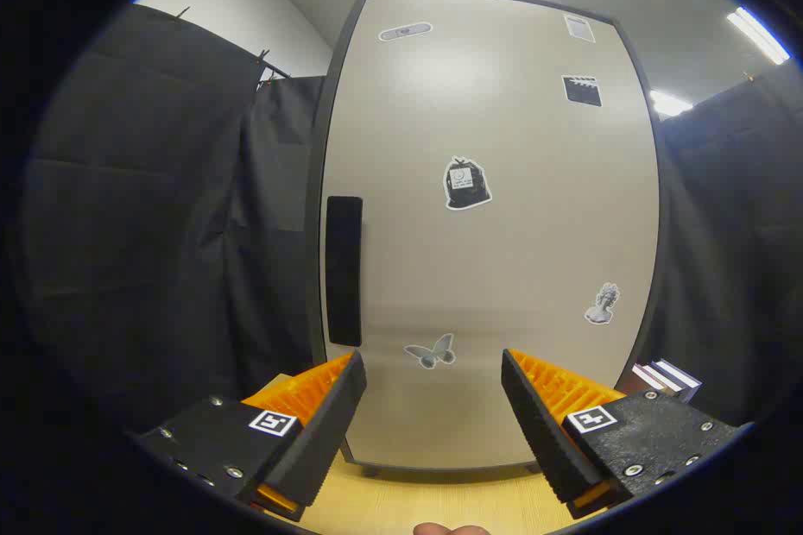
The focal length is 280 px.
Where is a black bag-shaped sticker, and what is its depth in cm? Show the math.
Position in the image: (467, 184)
Edges: (443, 185), (486, 181)
Span in the image = √((486 - 443)² + (185 - 181)²) = 43 px
True span ≈ 3.8 cm
Distance from the camera = focal length × true span / span in the image = 280 × 3.8 / 43 = 24.7 cm
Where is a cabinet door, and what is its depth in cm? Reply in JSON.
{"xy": [482, 242], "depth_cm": 24.9}
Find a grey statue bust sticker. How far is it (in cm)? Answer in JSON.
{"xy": [603, 303], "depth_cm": 25.2}
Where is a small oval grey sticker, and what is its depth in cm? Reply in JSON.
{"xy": [405, 31], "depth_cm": 23.7}
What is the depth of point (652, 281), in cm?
24.7
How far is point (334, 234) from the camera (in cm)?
22.5
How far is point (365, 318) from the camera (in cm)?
25.6
